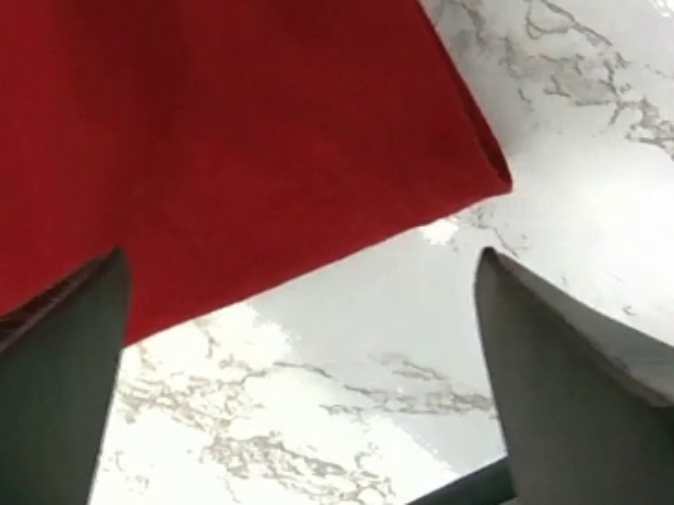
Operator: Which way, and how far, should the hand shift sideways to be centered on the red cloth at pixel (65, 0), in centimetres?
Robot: Left: 5.4 centimetres
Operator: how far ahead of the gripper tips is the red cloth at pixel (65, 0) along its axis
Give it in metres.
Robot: About 0.059 metres
